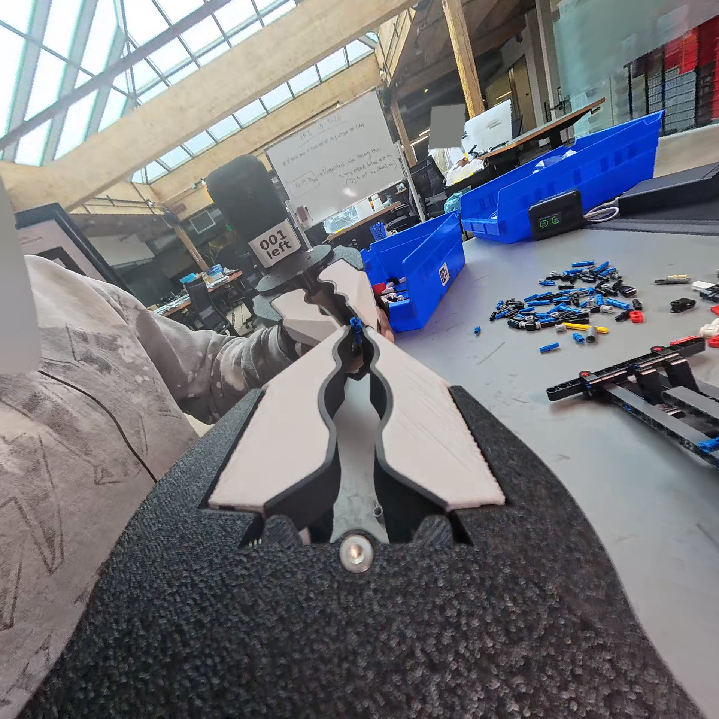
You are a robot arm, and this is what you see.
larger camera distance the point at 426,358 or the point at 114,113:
point at 114,113
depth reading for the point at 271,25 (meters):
4.08
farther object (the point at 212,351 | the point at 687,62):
point at 687,62
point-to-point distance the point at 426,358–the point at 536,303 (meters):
0.14
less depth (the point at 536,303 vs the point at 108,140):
point at 536,303
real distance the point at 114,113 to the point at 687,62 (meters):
7.55
